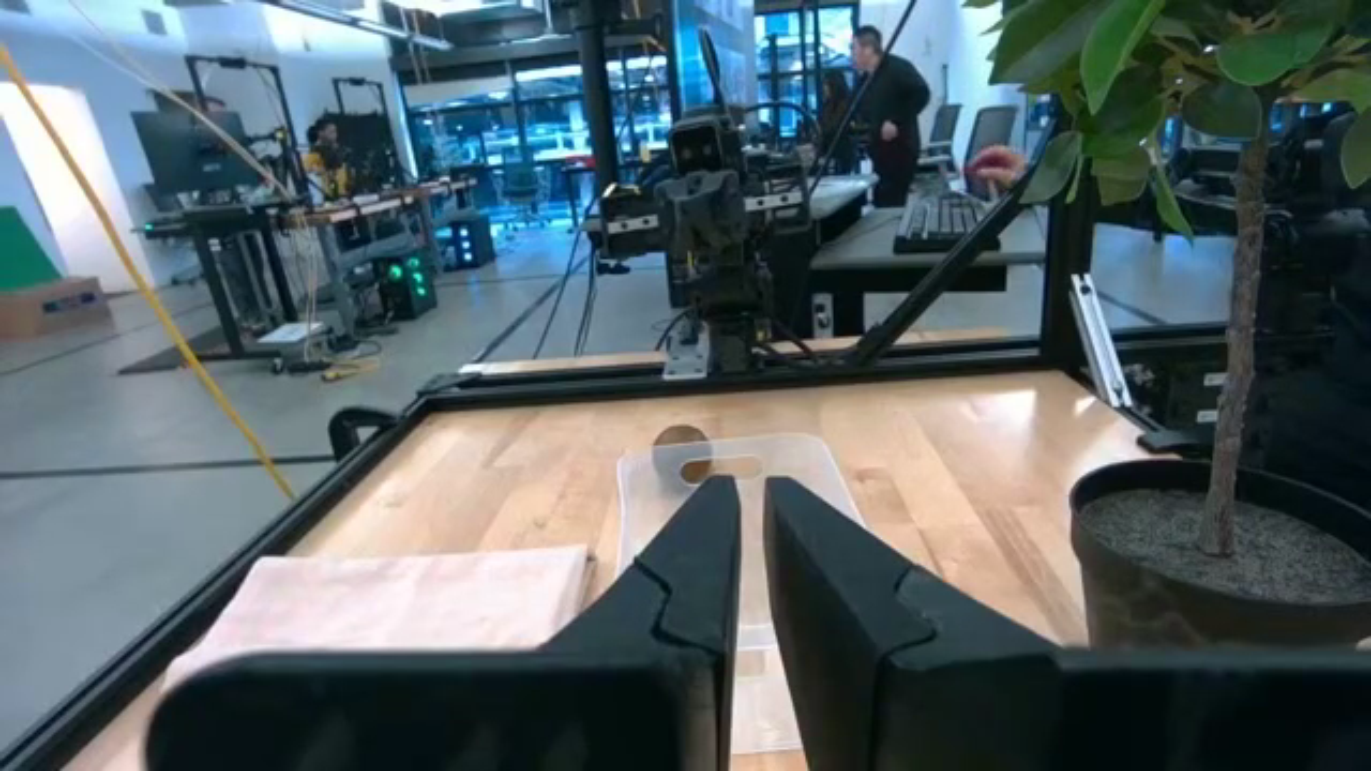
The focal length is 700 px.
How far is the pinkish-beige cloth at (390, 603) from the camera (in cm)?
42.7
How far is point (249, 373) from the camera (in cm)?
373.5
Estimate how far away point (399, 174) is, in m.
4.579
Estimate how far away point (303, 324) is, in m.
3.795
